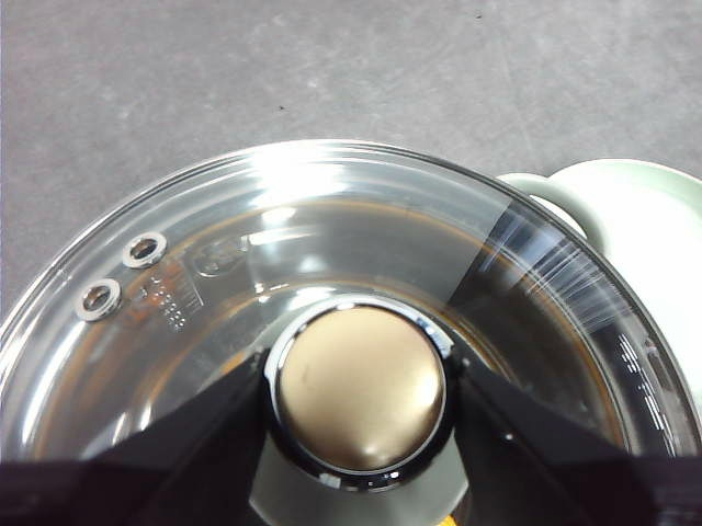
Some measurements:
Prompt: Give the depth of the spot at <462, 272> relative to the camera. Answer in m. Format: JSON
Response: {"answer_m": 0.189}

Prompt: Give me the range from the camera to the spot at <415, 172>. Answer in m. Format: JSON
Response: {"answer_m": 0.196}

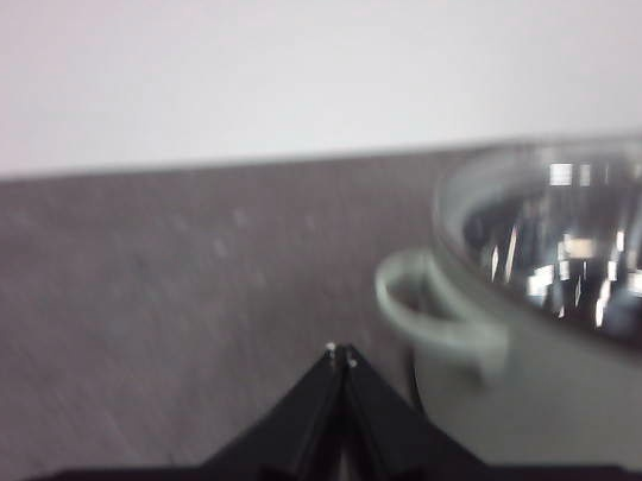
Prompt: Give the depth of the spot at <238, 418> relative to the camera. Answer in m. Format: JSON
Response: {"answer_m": 0.336}

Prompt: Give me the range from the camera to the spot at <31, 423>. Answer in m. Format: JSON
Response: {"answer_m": 0.342}

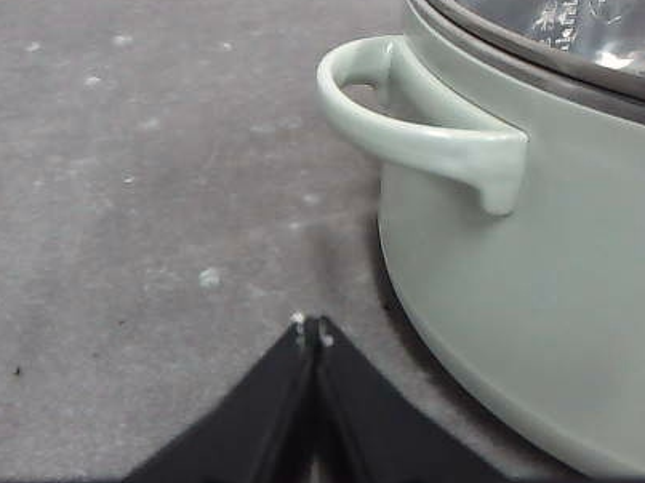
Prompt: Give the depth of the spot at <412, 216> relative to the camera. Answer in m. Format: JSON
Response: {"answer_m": 0.241}

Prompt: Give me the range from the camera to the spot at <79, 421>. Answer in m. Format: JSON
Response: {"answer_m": 0.262}

